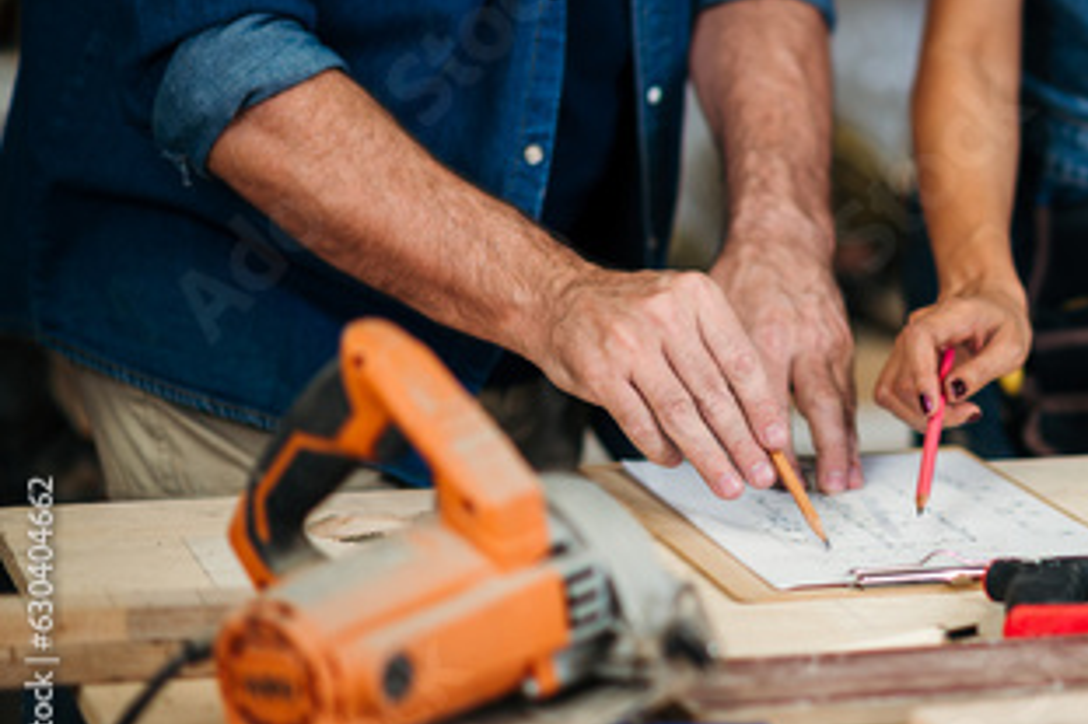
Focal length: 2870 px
**Question:** Compare the depth of the hand tool @ x=432, y=575 and the red pencil @ x=935, y=435. Which is farther?
**Answer:** The red pencil lies farther out.

**Question:** Compare the depth of pixel x=383, y=669 and pixel x=624, y=222. Which is farther?
**Answer:** Pixel x=624, y=222 lies farther out.

**Question:** How far does the red pencil @ x=935, y=435 sit from the hand tool @ x=432, y=575?
**Answer:** Around 1.6 feet.

**Question:** From the camera, how far is pixel x=788, y=71?
**Answer:** The camera is 6.5 feet from pixel x=788, y=71.

